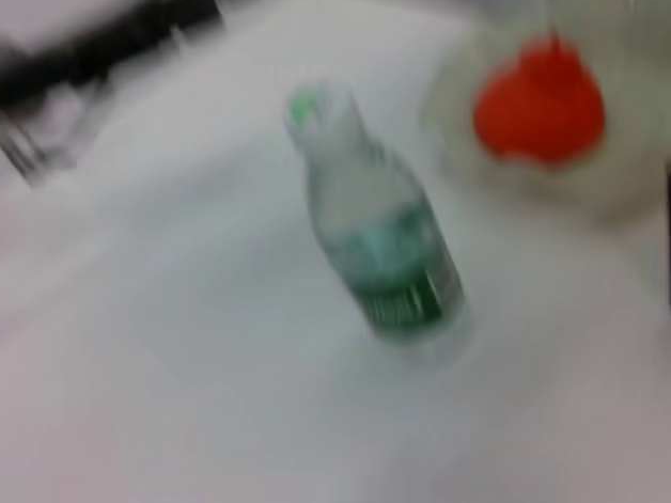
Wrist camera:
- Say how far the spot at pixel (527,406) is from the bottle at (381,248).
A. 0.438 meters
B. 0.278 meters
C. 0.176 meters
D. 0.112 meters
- D. 0.112 meters
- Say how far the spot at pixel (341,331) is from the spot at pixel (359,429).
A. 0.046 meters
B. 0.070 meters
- B. 0.070 meters
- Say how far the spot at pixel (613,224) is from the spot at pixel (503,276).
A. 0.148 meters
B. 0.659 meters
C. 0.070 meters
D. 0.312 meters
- C. 0.070 meters
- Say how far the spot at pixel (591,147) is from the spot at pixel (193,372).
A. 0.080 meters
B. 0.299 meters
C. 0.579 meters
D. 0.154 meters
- B. 0.299 meters
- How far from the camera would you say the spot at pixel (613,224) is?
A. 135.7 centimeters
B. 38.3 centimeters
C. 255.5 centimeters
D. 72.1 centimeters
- B. 38.3 centimeters
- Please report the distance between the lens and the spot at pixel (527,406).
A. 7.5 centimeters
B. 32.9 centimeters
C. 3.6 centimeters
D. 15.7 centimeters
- B. 32.9 centimeters
